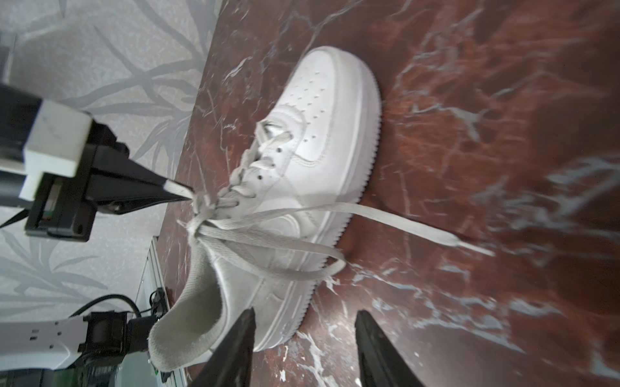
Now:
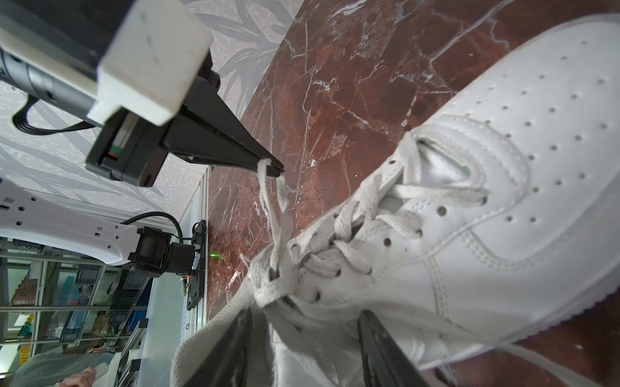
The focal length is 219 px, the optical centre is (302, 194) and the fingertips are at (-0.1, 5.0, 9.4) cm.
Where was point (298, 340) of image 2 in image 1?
[224, 248]
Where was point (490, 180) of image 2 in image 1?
[289, 126]
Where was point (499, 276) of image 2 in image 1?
[315, 170]
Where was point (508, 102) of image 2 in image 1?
[292, 92]
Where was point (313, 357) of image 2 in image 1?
[235, 253]
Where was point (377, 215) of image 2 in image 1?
[249, 165]
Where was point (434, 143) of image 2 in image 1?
[269, 121]
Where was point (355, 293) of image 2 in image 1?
[250, 210]
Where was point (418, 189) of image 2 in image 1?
[264, 144]
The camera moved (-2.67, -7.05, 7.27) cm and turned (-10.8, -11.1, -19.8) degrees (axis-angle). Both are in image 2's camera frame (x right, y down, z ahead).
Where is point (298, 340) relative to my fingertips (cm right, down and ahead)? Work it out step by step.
Same point in image 1: (224, 248)
Lens distortion: small
Without the rotation = (224, 248) rotated by (10.8, 11.1, 19.8) degrees = (264, 184)
Shift in y = 184 - 340 = -156 px
Pixels from centre = 184 - 194 = -10 px
Depth = (focal length × move down - pixels from centre × move ahead) / shift = (219 × (-7.05) - (-10) × 7.27) / (-156) = (-1543.95 - (-72.7)) / (-156) = -1471.25 / (-156) = 9.4 cm
Right of the camera ≈ -0.2 cm
Down from the camera ≈ 5.9 cm
From the fingertips = (right, down, depth) - fingertips = (-0.2, 5.9, 9.4) - (-0.1, 5.0, 9.4) = (-0.1, 0.9, 0.0) cm
Between the fingers? yes
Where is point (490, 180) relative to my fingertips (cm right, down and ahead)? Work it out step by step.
Same point in image 1: (289, 126)
Lens distortion: small
Without the rotation = (289, 126) rotated by (10.8, 11.1, 19.8) degrees = (366, 84)
Shift in x = 366 - 490 = -124 px
Pixels from centre = 366 - 302 = 64 px
Depth = (focal length × move right - pixels from centre × move ahead) / shift = (219 × (-2.67) - 64 × 7.27) / (-124) = (-584.73 - 465.28) / (-124) = -1050.01 / (-124) = 8.5 cm
Right of the camera = (x - centre x) × depth / focal length = (490 - 302) × 8.5 / 219 = 7.3 cm
Down from the camera = (y - centre y) × depth / focal length = (180 - 194) × 8.5 / 219 = -0.5 cm
From the fingertips = (right, down, depth) - fingertips = (7.3, -0.5, 8.5) - (-0.1, 5.0, 9.4) = (7.4, -5.5, -0.9) cm
Between the fingers? no
